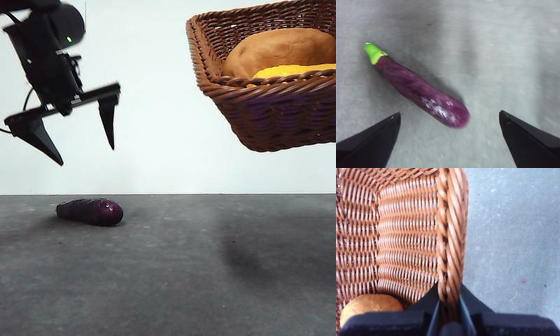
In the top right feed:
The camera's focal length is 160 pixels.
- how wide would u say the eggplant at (420, 91) is
In cm, please. Just the number.
= 3.3
- how long is the eggplant at (420, 91)
In cm, please. Just the number.
= 15.6
- How far away from the viewer does the eggplant at (420, 91) sit? In cm, please. Just the number.
= 20.6
